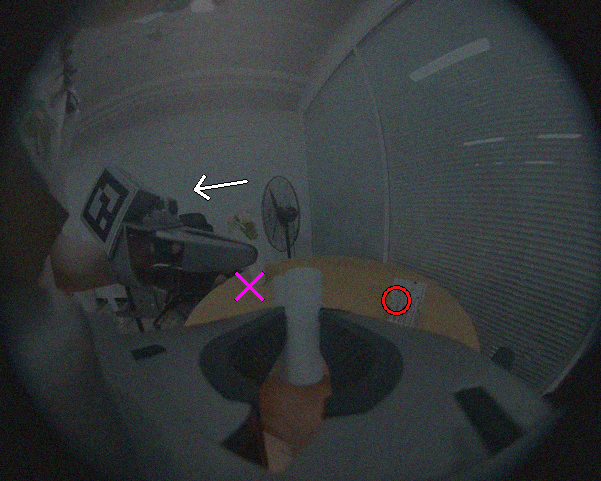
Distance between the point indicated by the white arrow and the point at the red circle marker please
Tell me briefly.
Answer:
About 2.192 m, straight-line.
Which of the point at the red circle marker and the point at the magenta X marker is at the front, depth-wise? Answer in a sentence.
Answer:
The closer one is the point at the red circle marker.
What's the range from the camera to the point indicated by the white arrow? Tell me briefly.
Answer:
Looks like 1.537 m.
